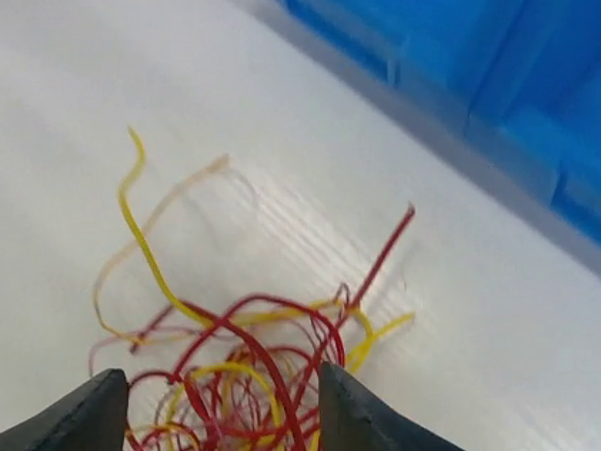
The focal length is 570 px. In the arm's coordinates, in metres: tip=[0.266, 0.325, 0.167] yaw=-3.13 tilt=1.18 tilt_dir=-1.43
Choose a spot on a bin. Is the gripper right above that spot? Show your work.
Bin: pixel (524, 60)
Going straight down, the gripper lands at: (311, 418)
Gap right in the image ≈ 0.096 m
Gap up in the image ≈ 0.115 m
Image right, in the arm's axes = (cos(yaw), sin(yaw)) = (cos(-3.13), sin(-3.13)) = (-1.000, -0.012)
Image up, in the arm's axes = (-sin(yaw), cos(yaw)) = (0.012, -1.000)
Move = gap right × image right + gap up × image up = 0.096 × (-1.000, -0.012) + 0.115 × (0.012, -1.000) = (-0.095, -0.116) m
Goal = tip + move = (0.266, 0.325) + (-0.095, -0.116) = (0.171, 0.209) m
Distance to move = √((-0.095)² + (-0.116)²) = 0.150 m
Lined up (within 0.02 m)? 0.150 ≥ 0.02, so no
